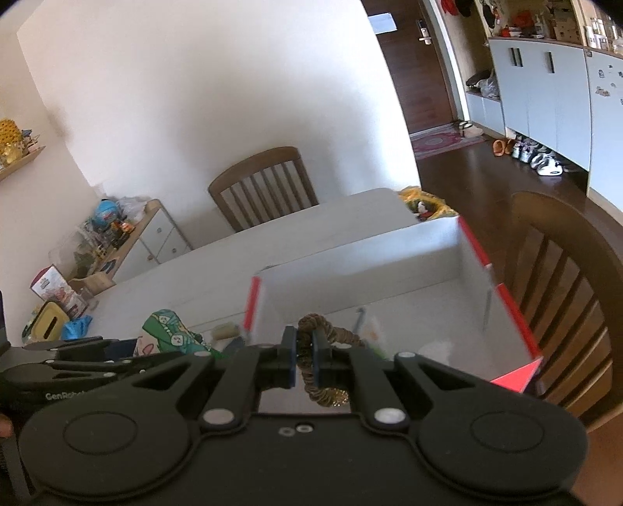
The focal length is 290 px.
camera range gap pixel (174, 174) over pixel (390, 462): 126 centimetres
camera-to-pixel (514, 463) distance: 3 centimetres
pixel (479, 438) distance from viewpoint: 4 centimetres
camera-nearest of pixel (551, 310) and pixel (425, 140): pixel (551, 310)
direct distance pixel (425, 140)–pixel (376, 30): 120 centimetres
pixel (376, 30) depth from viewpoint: 198 centimetres
